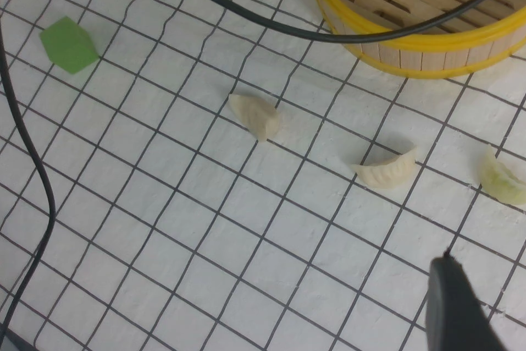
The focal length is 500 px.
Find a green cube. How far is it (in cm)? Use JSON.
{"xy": [68, 43], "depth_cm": 48.5}
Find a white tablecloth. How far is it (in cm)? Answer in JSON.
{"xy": [166, 215], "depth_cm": 46.2}
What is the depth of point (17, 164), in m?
0.51
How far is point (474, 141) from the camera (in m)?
0.42
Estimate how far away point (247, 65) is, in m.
0.48
